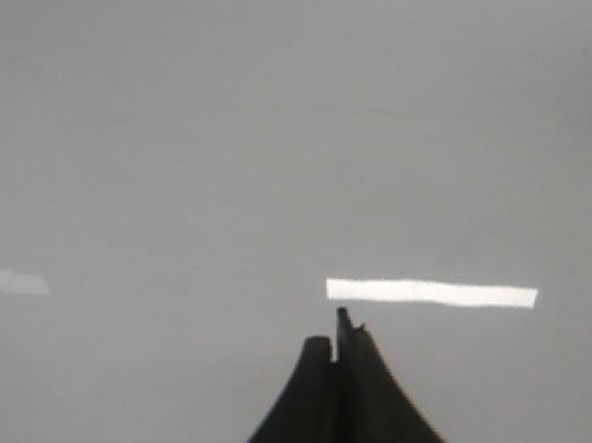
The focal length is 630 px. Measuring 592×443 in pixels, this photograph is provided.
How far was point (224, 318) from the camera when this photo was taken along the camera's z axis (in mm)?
367

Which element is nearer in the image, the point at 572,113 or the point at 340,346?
the point at 340,346

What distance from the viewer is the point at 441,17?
0.375m

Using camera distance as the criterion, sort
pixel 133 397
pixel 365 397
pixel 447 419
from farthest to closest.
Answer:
1. pixel 133 397
2. pixel 447 419
3. pixel 365 397

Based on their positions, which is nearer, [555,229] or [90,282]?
[555,229]

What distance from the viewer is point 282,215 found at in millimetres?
371

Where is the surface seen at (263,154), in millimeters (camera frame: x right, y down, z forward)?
(-20, -40, 379)

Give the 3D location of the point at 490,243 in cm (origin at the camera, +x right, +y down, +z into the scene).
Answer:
(10.9, 1.3, 35.1)

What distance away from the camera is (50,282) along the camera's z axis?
0.384 metres

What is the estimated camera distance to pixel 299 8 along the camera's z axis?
38.9 centimetres

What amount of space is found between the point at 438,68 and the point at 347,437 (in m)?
0.314

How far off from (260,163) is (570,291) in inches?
7.49

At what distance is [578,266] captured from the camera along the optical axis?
0.342 meters

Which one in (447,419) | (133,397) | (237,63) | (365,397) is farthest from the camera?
(237,63)

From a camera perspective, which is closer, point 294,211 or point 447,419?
point 447,419

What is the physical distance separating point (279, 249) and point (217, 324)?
0.184 ft

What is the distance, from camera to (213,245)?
0.375 meters

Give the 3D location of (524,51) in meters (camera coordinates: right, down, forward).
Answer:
(0.134, -0.100, 0.365)

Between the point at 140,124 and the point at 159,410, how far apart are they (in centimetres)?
16.9

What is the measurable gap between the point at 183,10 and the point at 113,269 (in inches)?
6.52

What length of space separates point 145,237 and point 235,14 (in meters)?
0.148

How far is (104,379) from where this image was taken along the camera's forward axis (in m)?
0.370

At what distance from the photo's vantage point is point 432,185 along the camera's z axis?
0.361 metres
